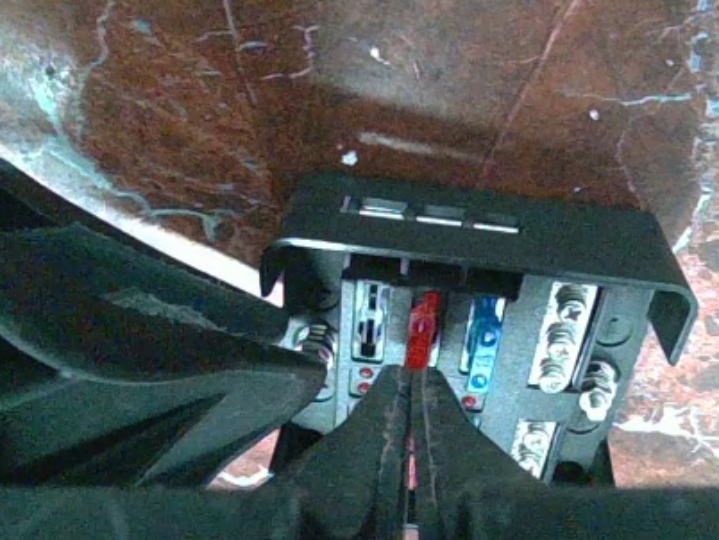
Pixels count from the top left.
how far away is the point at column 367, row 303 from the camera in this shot 0.153 meters
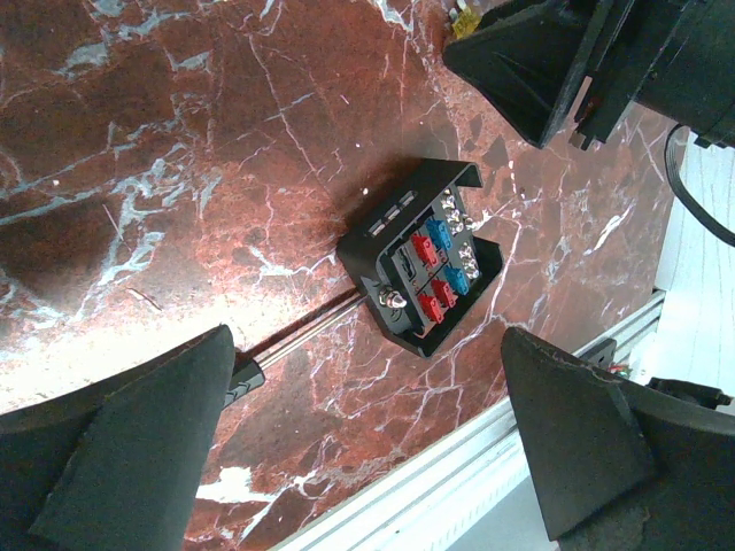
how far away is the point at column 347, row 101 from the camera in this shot 0.221 meters
